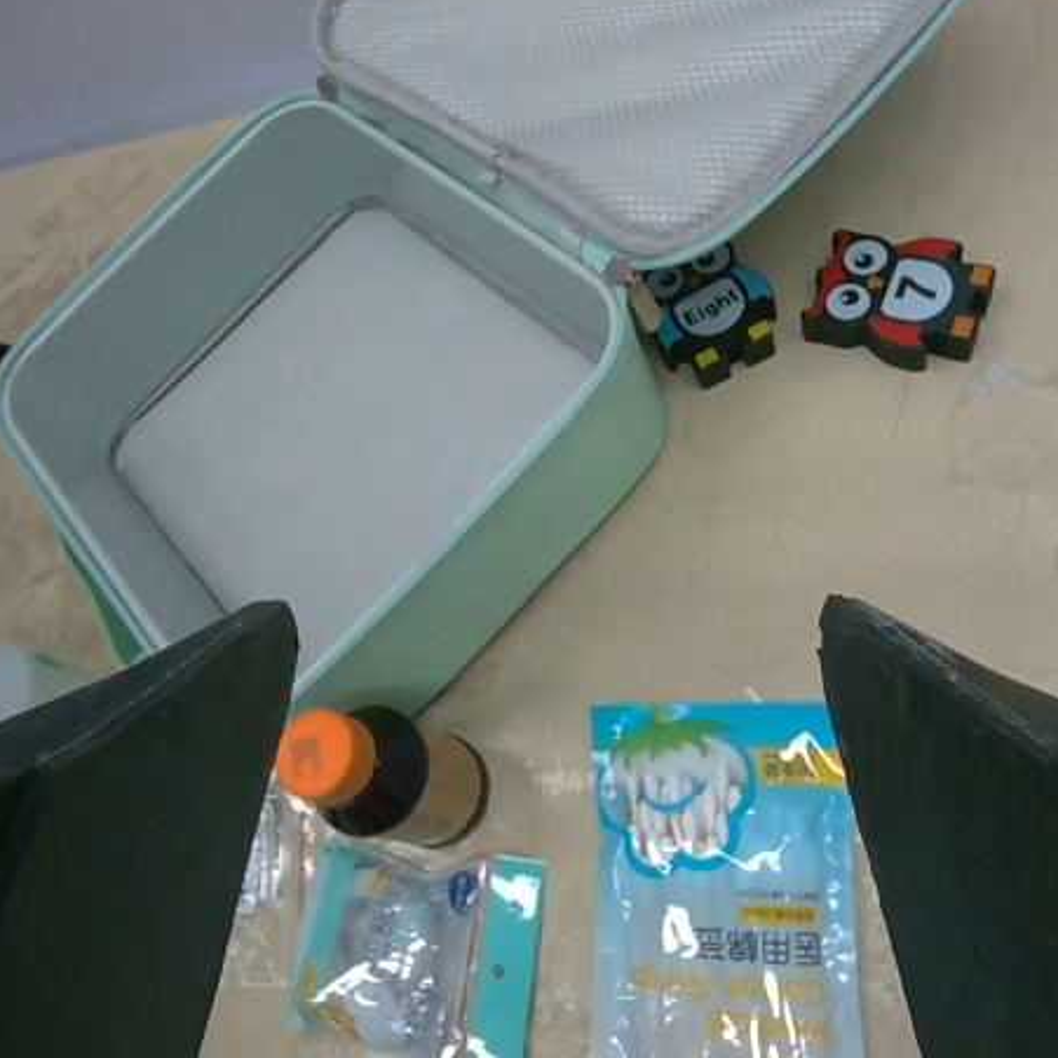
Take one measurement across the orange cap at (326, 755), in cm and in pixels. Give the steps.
Physical size ~ 2.9 cm
Endpoints: (326, 709), (326, 803)
Apparent size = 803 - 709 = 94 px
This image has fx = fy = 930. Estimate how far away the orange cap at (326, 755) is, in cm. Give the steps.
Depth = focal length * physical size / apparent size = 930 * 2.9 / 94 = 28.7 cm
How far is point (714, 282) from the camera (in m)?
0.409
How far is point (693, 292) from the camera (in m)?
0.410
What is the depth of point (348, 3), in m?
0.427
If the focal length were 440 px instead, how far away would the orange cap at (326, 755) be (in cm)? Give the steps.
Depth = focal length * physical size / apparent size = 440 * 2.9 / 94 = 13.6 cm
